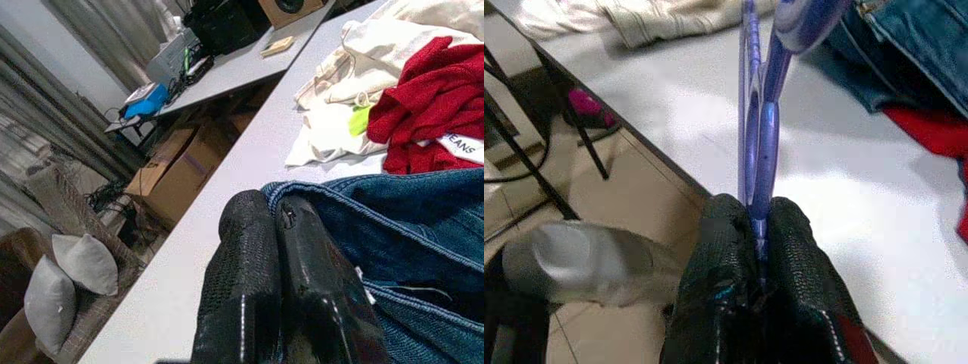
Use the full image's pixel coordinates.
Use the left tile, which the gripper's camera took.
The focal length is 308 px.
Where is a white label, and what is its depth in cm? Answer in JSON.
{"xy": [463, 145], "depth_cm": 30.1}
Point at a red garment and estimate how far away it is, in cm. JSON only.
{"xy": [424, 99], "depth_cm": 30.8}
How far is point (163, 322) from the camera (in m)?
0.433
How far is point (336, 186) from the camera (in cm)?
11.4
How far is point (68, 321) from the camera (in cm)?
102.0
